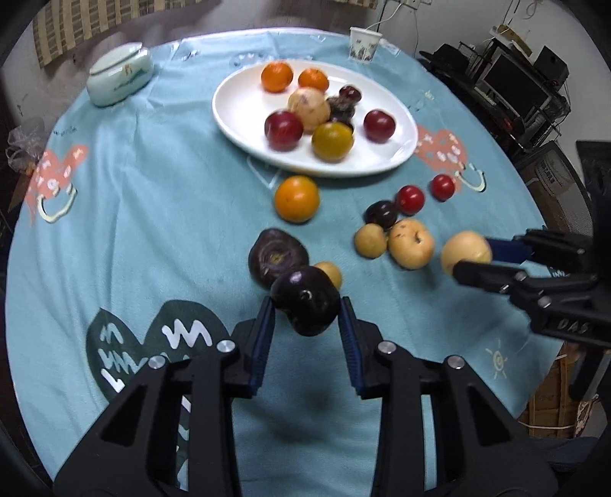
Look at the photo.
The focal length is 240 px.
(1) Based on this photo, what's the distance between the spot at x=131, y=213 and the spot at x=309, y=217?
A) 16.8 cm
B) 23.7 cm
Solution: A
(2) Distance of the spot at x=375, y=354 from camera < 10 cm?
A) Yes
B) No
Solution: A
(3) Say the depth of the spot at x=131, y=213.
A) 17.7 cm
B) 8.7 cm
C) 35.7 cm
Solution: A
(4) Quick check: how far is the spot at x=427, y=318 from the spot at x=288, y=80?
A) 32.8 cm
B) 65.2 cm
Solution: A
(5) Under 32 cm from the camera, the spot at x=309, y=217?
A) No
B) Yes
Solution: B
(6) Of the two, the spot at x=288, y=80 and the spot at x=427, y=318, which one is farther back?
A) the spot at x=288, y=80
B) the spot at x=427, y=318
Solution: A
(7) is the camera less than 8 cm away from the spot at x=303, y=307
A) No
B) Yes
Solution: A
